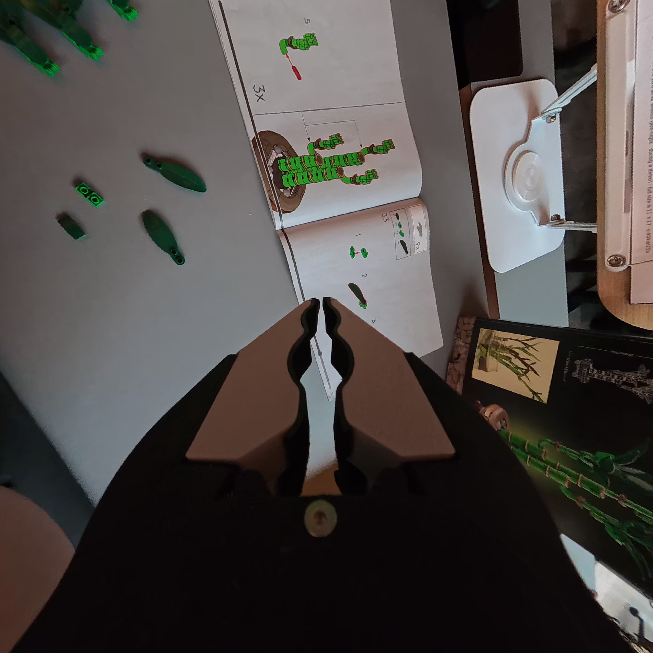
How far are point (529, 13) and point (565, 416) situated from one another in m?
0.483

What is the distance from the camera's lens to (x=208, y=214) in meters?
0.244

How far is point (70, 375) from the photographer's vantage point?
22.3 cm

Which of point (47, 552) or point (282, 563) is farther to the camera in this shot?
point (47, 552)

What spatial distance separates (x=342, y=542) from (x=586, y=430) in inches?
12.20

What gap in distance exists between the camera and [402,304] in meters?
0.339

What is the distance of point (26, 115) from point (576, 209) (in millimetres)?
2188

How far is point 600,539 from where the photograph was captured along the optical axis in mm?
238

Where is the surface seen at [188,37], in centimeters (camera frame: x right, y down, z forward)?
(-11.0, -23.0, 21.9)

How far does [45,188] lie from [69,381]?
0.147m

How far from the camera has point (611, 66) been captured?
211 mm

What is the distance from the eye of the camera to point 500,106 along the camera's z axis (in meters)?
0.345

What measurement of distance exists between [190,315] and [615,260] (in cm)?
39.0

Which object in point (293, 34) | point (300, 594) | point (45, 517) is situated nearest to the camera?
point (300, 594)

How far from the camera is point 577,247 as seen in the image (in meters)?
1.617

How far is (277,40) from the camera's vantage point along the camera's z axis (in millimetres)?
243

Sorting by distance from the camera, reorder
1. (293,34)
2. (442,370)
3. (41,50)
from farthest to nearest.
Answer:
(442,370)
(293,34)
(41,50)

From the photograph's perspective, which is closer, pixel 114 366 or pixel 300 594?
pixel 300 594

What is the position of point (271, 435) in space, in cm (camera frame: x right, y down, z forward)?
(-1.4, 2.7, 6.9)

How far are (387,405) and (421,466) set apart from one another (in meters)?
0.018

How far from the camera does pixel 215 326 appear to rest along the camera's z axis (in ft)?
0.853

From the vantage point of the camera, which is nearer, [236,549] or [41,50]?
[236,549]

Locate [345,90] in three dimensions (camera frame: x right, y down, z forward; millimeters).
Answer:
(18, -232, 272)
